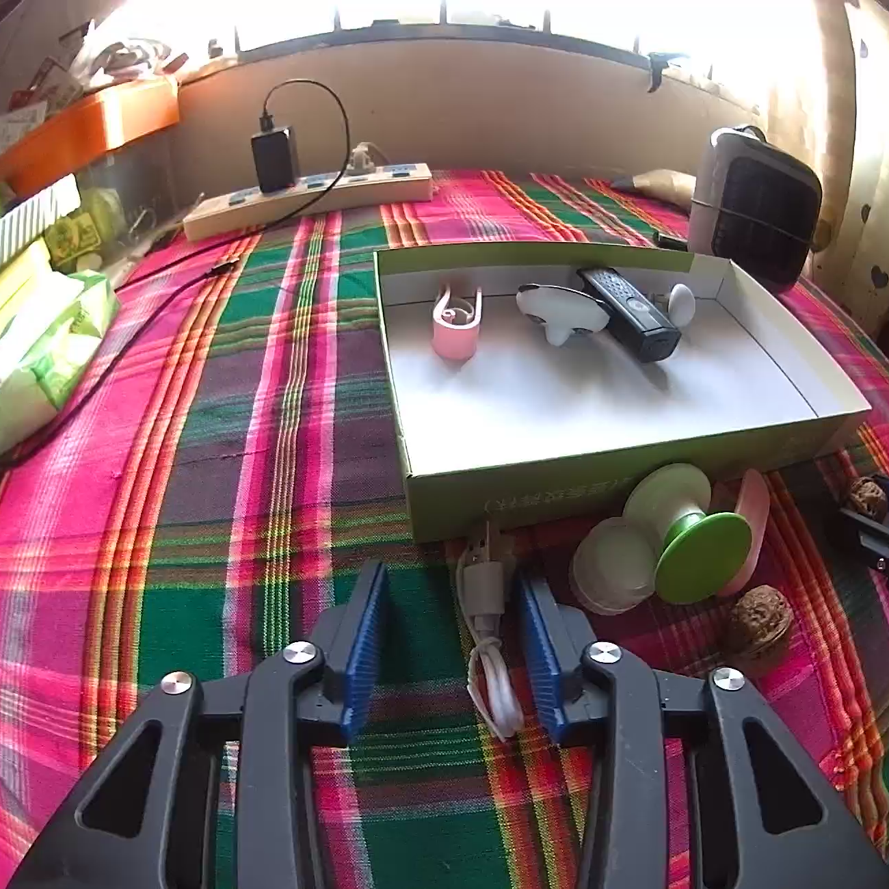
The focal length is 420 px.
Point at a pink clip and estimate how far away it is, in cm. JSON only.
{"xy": [455, 334], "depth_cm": 17.7}
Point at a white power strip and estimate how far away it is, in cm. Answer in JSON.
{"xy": [394, 183], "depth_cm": 32.4}
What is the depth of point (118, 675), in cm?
9.8
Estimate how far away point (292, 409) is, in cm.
17.0
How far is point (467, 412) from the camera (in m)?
0.167
